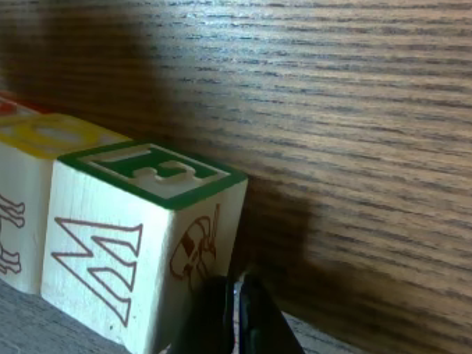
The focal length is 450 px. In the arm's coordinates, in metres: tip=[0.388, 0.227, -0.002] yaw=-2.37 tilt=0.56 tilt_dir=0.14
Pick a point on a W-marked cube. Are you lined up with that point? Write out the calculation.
W-marked cube: at (145, 209)
Where the gripper would land: (234, 296)
Offset right in the picture ≈ -0.005 m
Offset up in the picture ≈ 0.024 m
Picture right, in the arm's axes = (cos(yaw), sin(yaw)) = (cos(-2.37), sin(-2.37)) = (-0.717, -0.697)
Picture up, in the arm's axes = (-sin(yaw), cos(yaw)) = (0.697, -0.717)
Move = offset right * picture right + offset up * picture up = -0.005 * (-0.717, -0.697) + 0.024 * (0.697, -0.717) = (0.020, -0.014) m
Target = tip + move = (0.388, 0.227) + (0.020, -0.014) = (0.408, 0.213) m
Length of the move = sqrt(0.020^2 + (-0.014)^2) = 0.024 m
Lined up (within 0.02 m)? 0.024 >= 0.02, so no
